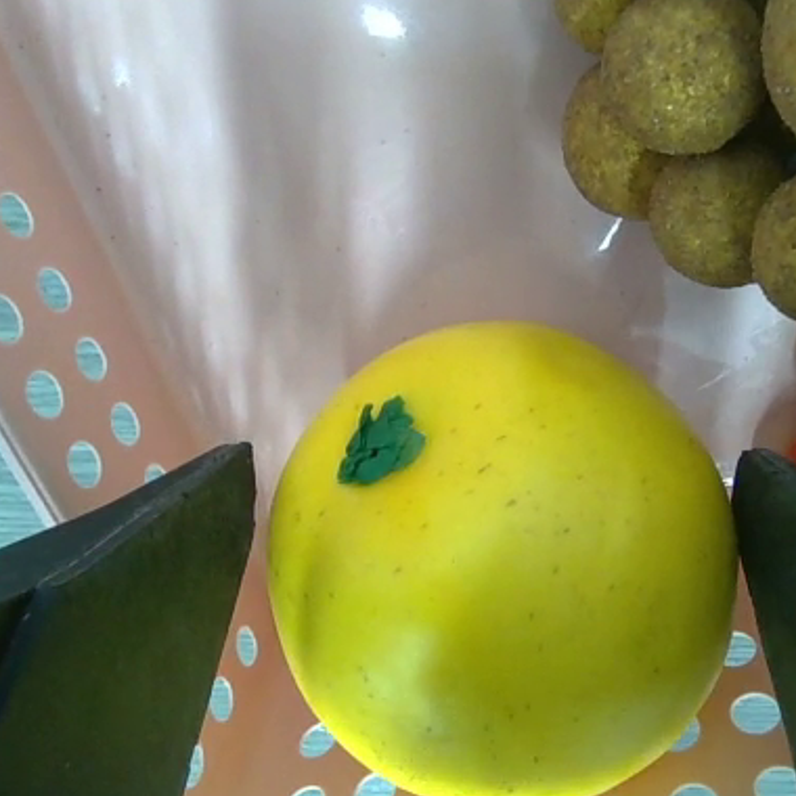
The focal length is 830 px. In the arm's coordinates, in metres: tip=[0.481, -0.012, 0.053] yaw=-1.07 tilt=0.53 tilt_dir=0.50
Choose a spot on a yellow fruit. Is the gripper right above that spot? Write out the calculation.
Yellow fruit: pixel (505, 610)
Going straight down, the gripper lands at: (489, 461)
Error right in the image ~ 0.003 m
Error up in the image ~ -0.001 m
Image right, in the arm's axes = (cos(yaw), sin(yaw)) = (cos(-1.07), sin(-1.07)) = (0.480, -0.877)
Image up, in the arm's axes = (-sin(yaw), cos(yaw)) = (0.877, 0.480)
Move = error right * image right + error up * image up = 0.003 * (0.480, -0.877) + (-0.001) * (0.877, 0.480) = (0.001, -0.003) m
Goal = tip + move = (0.481, -0.012) + (0.001, -0.003) = (0.482, -0.015) m
Distance to move = sqrt(0.001**2 + (-0.003)**2) = 0.003 m
Lined up (within 0.02 m)? 0.003 < 0.02, so yes
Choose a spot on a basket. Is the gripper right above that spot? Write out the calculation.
Basket: pixel (204, 122)
Going straight down, the gripper lands at: (489, 461)
Error right in the image ~ -0.055 m
Error up in the image ~ 0.058 m
Image right, in the arm's axes = (cos(yaw), sin(yaw)) = (cos(-1.07), sin(-1.07)) = (0.480, -0.877)
Image up, in the arm's axes = (-sin(yaw), cos(yaw)) = (0.877, 0.480)
Move = error right * image right + error up * image up = -0.055 * (0.480, -0.877) + 0.058 * (0.877, 0.480) = (0.024, 0.076) m
Goal = tip + move = (0.481, -0.012) + (0.024, 0.076) = (0.505, 0.064) m
Distance to move = sqrt(0.024**2 + 0.076**2) = 0.080 m
Lined up (within 0.02 m)? 0.080 >= 0.02, so no
